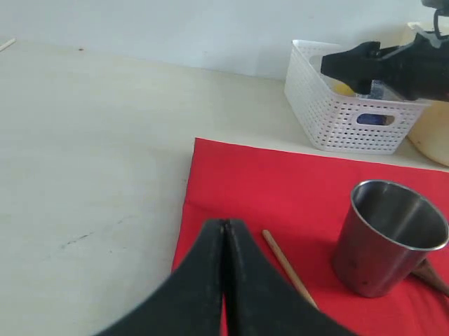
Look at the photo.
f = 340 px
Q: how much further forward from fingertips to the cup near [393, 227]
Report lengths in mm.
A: about 174mm
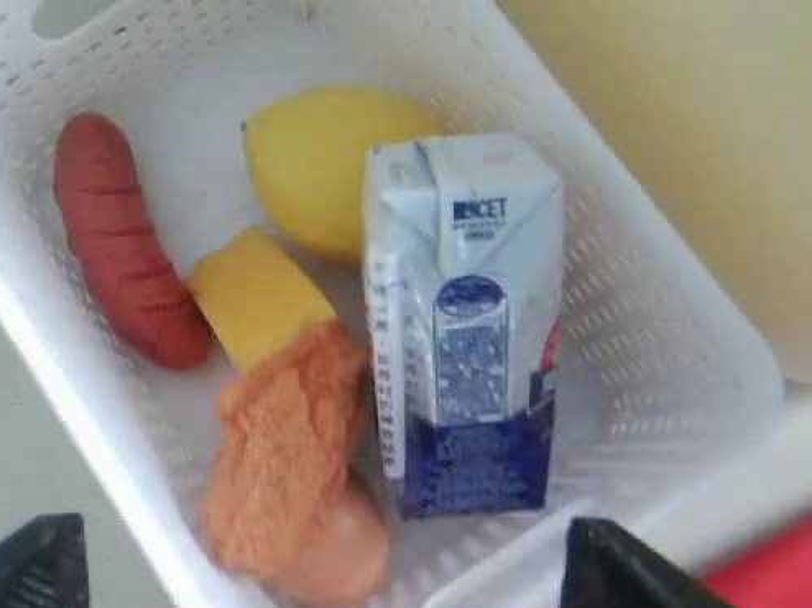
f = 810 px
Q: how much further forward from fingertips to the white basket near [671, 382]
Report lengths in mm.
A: about 104mm
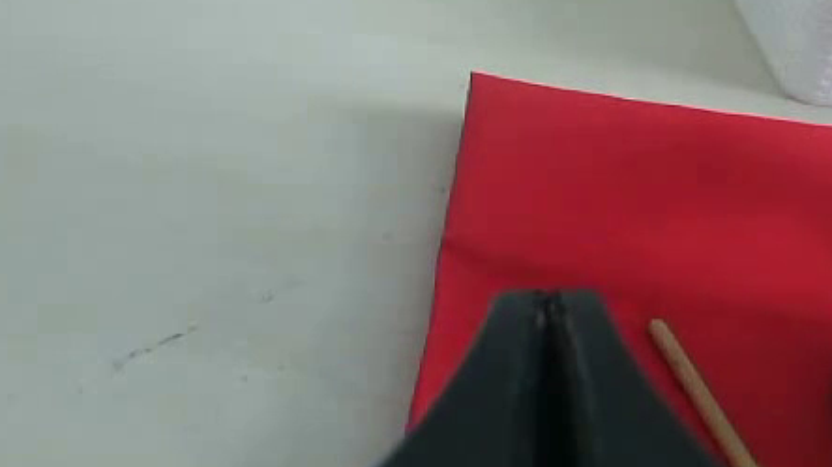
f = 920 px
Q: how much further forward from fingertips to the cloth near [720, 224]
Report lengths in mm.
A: about 246mm
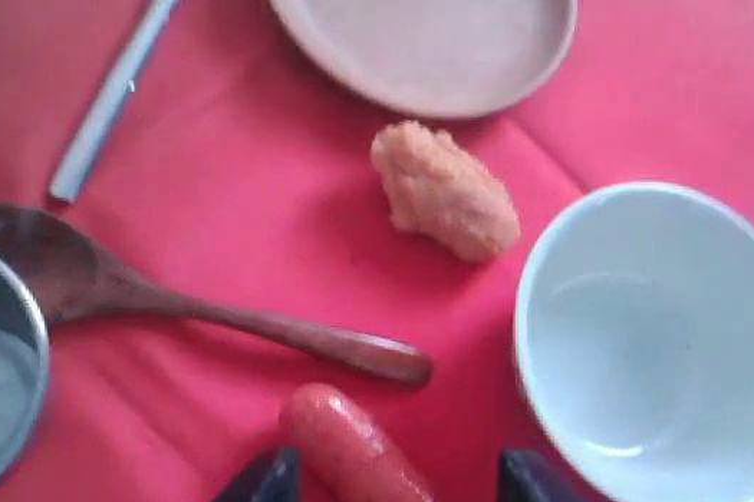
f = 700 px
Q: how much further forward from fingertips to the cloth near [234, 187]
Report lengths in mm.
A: about 182mm
